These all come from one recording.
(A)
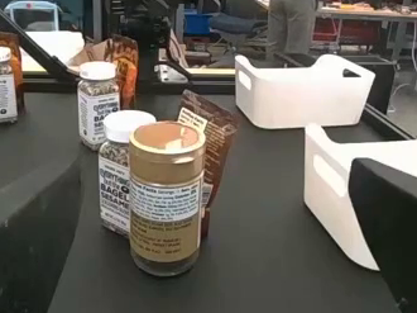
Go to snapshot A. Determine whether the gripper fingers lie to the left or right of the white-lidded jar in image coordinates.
right
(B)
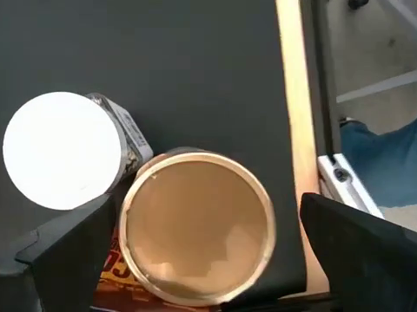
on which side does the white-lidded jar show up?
left
